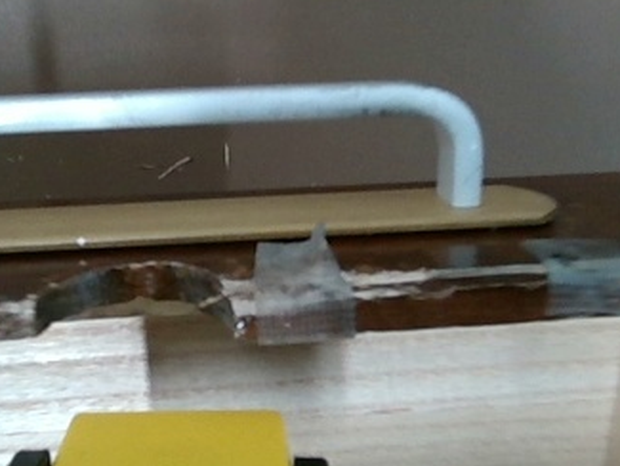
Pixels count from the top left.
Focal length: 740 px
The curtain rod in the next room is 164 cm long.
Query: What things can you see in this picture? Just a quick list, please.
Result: Metal handle, tan strip, tape, pale wood, yellow object
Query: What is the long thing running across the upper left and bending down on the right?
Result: It is a silvery bar handle.
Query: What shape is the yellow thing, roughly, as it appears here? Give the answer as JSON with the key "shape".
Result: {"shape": "trapezoid"}
Query: Compute the norm of the vector from pixel (x=386, y=245) to the handle located at (x=134, y=121). Round it. Use a full sentence.
Result: From pixel (x=386, y=245) to the handle located at (x=134, y=121) it is 6 cm.
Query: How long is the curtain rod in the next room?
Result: The curtain rod is 164 cm long.
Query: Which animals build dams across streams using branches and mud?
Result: Beavers build dams across streams using branches and mud.
